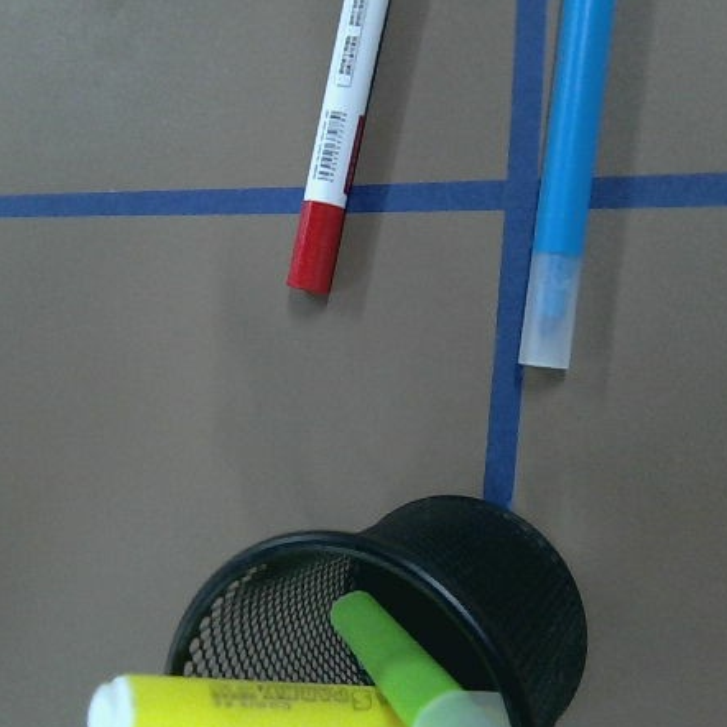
Question: If you cropped inward from the right edge of this photo, which would be cut off first, the green pen seen at (393, 653) or the yellow pen seen at (257, 717)?
Answer: the green pen

Question: Suppose the image is mirrored so that its left and right trade places. Is the blue pen seen at (576, 120) then on the right or left side?
Answer: left

Question: Judging sizes from this photo as if everything were the same distance away, would you underestimate or overestimate the size of the yellow pen seen at (257, 717) relative to the red cap seen at (318, 247)?
Answer: overestimate

Question: If this photo were mirrored left-to-right, would the green pen seen at (393, 653) then appear to the left of the blue pen seen at (576, 120)?
Answer: no

